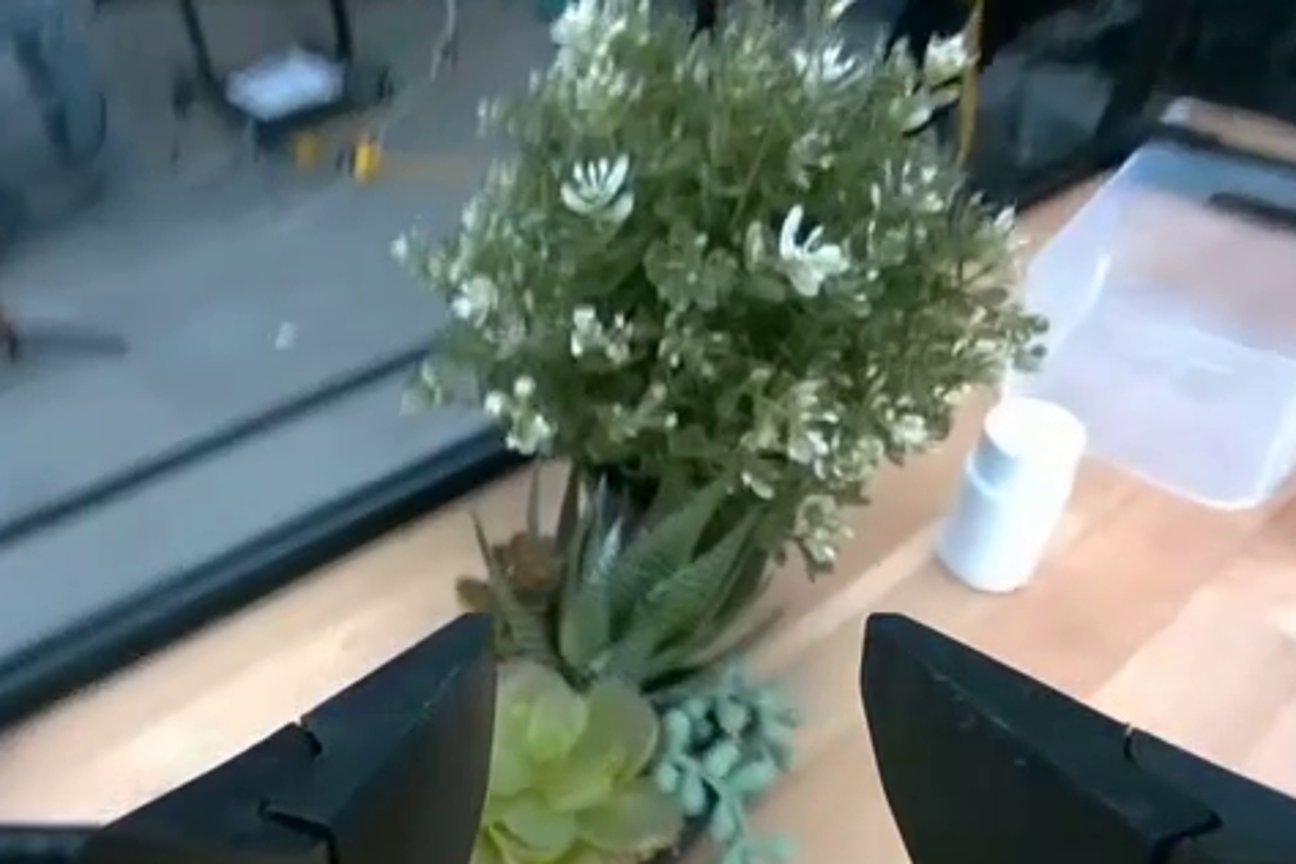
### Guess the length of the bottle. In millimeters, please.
Around 81mm

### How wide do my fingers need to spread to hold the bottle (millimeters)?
Around 39mm

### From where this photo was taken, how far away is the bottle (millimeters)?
Around 335mm

